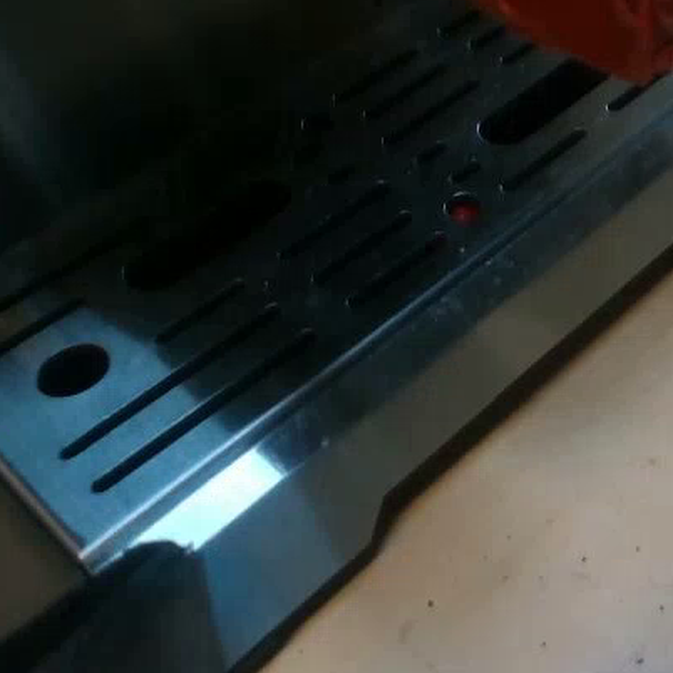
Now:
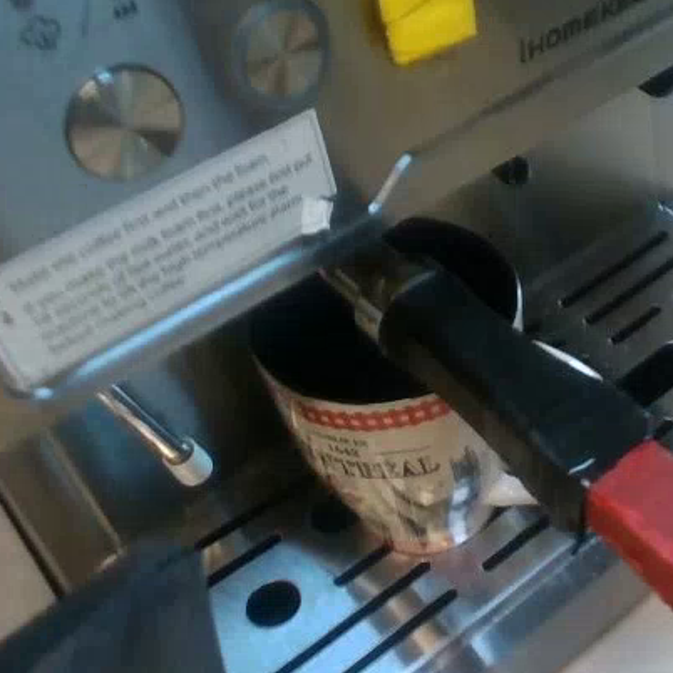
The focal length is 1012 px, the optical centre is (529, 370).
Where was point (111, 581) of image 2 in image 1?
on the gripper
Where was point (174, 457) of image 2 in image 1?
out of view
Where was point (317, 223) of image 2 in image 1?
out of view
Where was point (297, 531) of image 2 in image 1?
[108, 291]
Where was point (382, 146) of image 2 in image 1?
out of view
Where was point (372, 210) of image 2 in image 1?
out of view
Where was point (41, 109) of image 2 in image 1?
out of view
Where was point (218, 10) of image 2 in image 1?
out of view
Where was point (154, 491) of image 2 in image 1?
out of view
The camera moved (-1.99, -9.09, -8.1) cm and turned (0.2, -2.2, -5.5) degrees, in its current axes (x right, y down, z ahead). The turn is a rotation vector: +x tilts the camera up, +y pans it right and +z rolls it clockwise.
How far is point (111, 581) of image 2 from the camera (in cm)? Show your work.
Same point in image 1: it moves with the camera, so can't triangulate
Depth ≈ 10.5 cm
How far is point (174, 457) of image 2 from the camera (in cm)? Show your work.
Same point in image 1: out of view, so can't triangulate
Depth ≈ 34.9 cm
